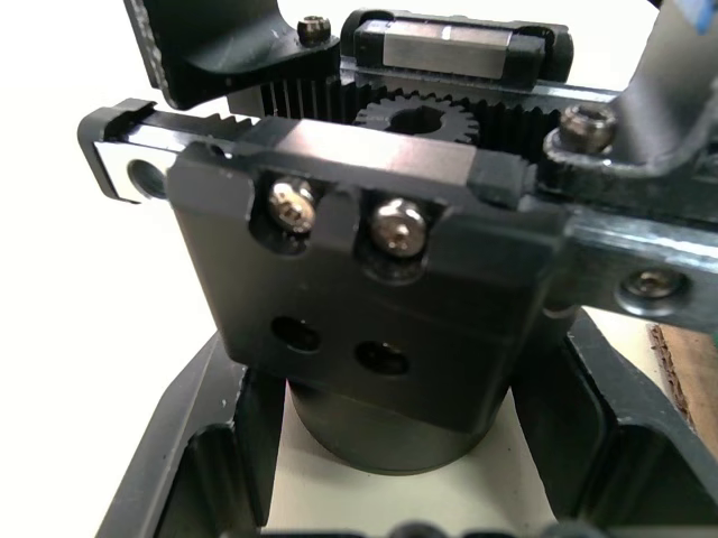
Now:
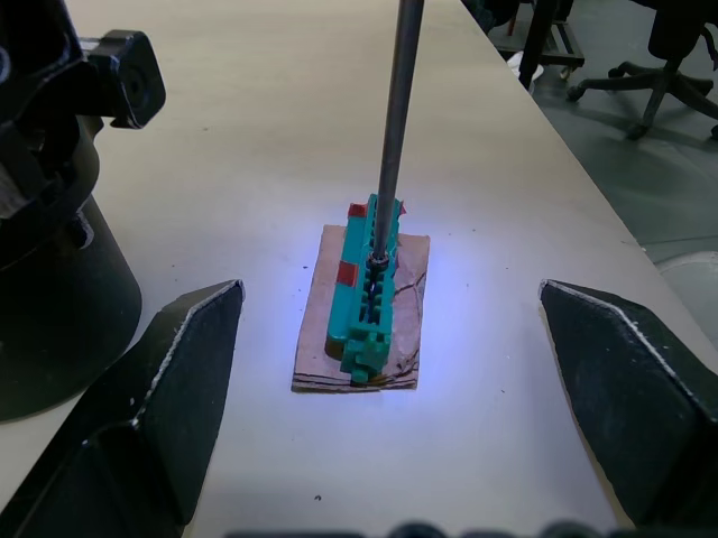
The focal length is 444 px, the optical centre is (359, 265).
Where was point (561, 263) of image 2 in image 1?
out of view
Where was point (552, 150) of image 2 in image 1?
out of view
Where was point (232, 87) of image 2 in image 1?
hidden
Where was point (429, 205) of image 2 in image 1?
out of view
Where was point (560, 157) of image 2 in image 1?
out of view
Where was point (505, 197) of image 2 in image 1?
out of view
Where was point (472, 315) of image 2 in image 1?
out of view
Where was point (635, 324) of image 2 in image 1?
on the gripper
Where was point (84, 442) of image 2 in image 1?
on the gripper
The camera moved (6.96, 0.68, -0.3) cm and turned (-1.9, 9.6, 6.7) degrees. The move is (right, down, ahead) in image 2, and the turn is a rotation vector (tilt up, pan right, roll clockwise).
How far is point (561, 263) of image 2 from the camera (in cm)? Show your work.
Match in image 1: out of view, so can't triangulate
Depth ≈ 11.8 cm
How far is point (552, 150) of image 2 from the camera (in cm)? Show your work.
Match in image 1: out of view, so can't triangulate
Depth ≈ 15.8 cm
